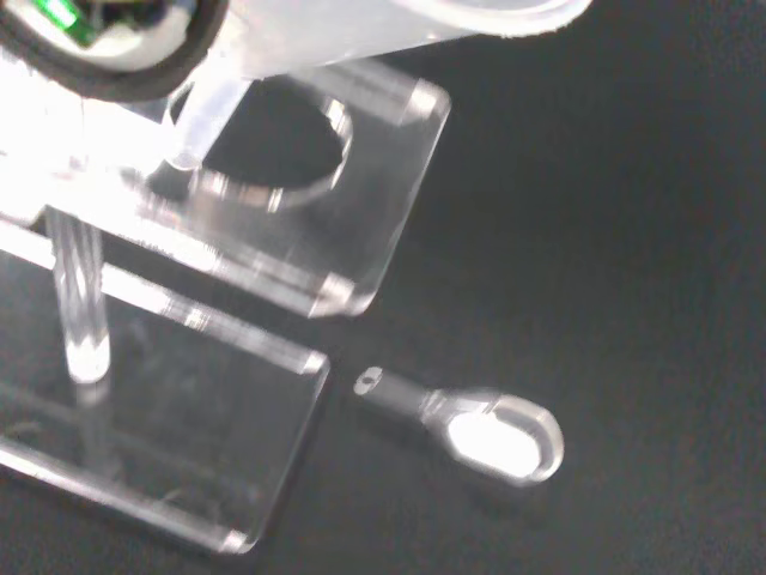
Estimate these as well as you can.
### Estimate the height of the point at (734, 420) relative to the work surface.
0.0cm

